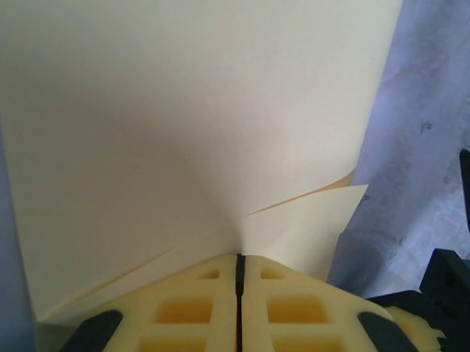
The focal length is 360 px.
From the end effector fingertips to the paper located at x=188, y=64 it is 2.3 in.
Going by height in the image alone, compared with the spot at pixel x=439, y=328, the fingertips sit higher.
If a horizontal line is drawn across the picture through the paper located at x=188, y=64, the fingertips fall below it.
